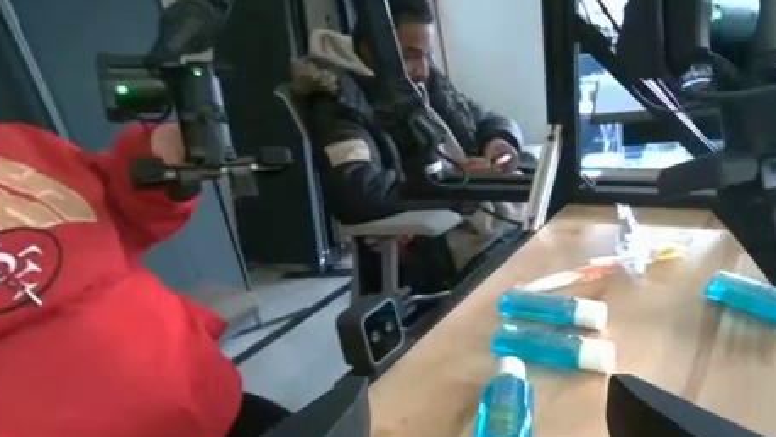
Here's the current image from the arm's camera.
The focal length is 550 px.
Prompt: Is the red shirt seen at column 31, row 336 found on the right side of the jaws from the camera's view? Answer yes or no.
Response: No.

Prompt: What depth does the camera see the red shirt seen at column 31, row 336 at, in centimetres?
Response: 39.7

